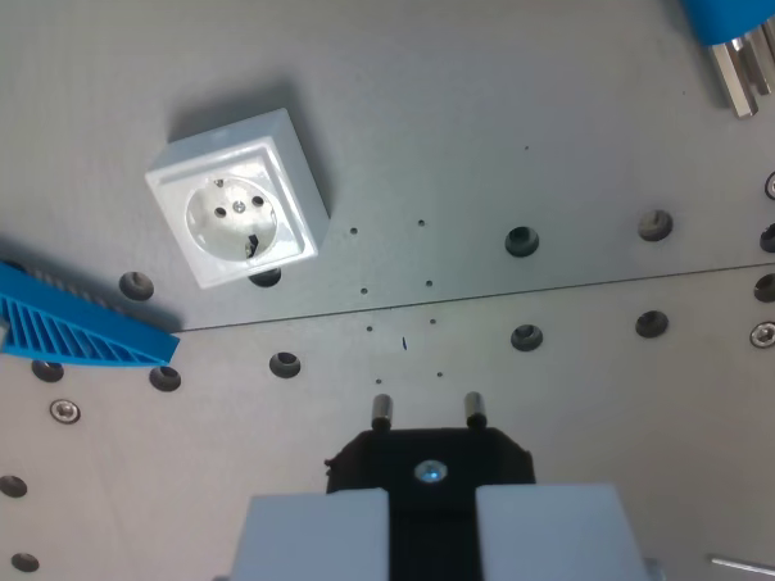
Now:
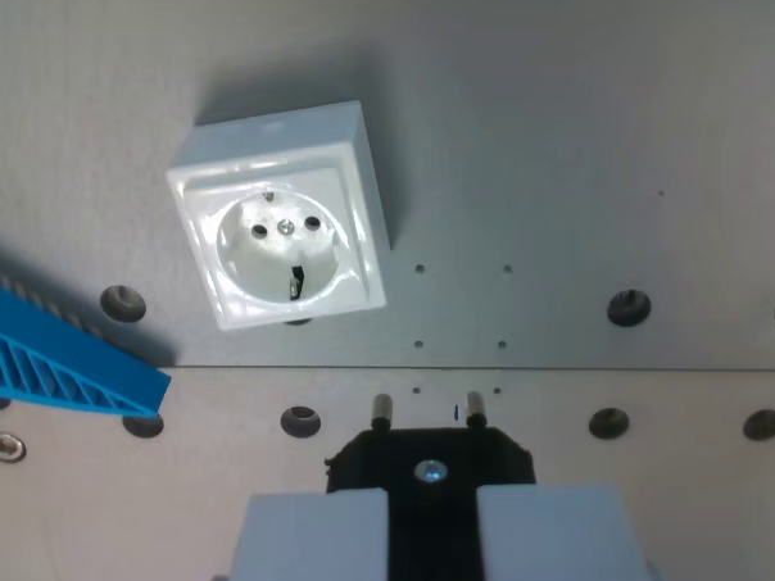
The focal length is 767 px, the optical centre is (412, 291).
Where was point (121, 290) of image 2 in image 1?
[134, 276]
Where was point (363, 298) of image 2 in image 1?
[298, 249]
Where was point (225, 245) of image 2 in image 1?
[194, 224]
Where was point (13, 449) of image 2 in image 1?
[70, 413]
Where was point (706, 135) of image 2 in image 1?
[549, 99]
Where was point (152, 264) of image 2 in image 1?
[153, 252]
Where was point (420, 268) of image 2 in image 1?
[354, 230]
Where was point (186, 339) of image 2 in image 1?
[187, 308]
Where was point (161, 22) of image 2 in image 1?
[133, 70]
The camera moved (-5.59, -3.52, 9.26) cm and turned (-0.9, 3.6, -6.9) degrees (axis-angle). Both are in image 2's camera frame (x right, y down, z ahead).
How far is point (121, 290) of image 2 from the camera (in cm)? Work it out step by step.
In image 1: (134, 276)
Lens distortion: small
With the camera's turn undone = (134, 276) rotated by (0.9, -3.6, 6.9) degrees = (83, 226)
Disparity in y = 226 - 290 = -64 px
Pixels from centre = 226 - 291 = -65 px
Depth = (focal length * move down - pixels from centre * move ahead) / disparity = (767 * (-3.52) - (-65) * 9.26) / (-64) = (-2699.84 - (-601.9)) / (-64) = -2097.94 / (-64) = 32.8 cm
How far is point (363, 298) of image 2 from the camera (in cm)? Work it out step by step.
In image 1: (298, 249)
Lens distortion: small
With the camera's turn undone = (298, 249) rotated by (0.9, -3.6, 6.9) degrees = (255, 220)
Disparity in x = 255 - 363 = -108 px
Pixels from centre = 255 - 412 = -157 px
Depth = (focal length * move right - pixels from centre * move ahead) / disparity = (767 * (-5.59) - (-157) * 9.26) / (-108) = (-4287.53 - (-1453.82)) / (-108) = -2833.71 / (-108) = 26.2 cm
